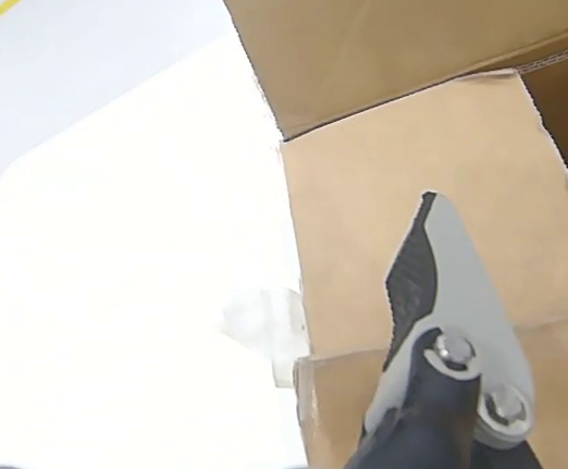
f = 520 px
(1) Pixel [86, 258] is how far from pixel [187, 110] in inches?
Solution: Approx. 7.8 in
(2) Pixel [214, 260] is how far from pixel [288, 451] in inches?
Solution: Approx. 6.6 in
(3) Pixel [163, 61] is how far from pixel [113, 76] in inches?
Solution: Approx. 7.8 in
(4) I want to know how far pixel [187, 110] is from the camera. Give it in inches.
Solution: Approx. 22.2 in
